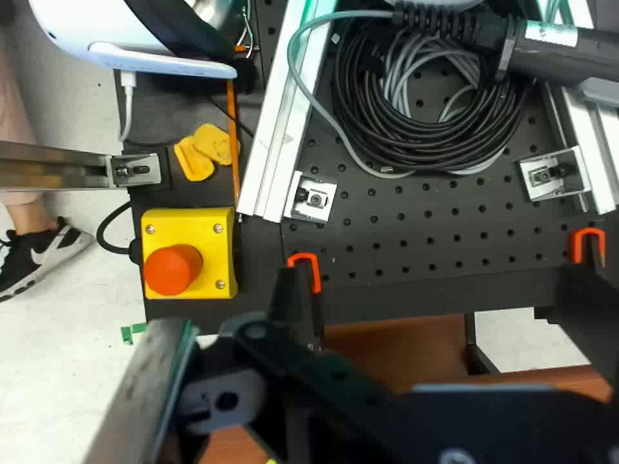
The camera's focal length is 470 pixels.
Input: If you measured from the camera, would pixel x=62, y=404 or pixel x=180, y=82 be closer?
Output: pixel x=180, y=82
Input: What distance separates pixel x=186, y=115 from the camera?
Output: 477 mm
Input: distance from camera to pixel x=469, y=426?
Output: 78 mm
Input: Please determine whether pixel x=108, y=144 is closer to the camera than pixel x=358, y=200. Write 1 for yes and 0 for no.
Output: 0
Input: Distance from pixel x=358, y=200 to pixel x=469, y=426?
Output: 391 mm
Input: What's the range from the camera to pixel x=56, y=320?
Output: 1400 mm
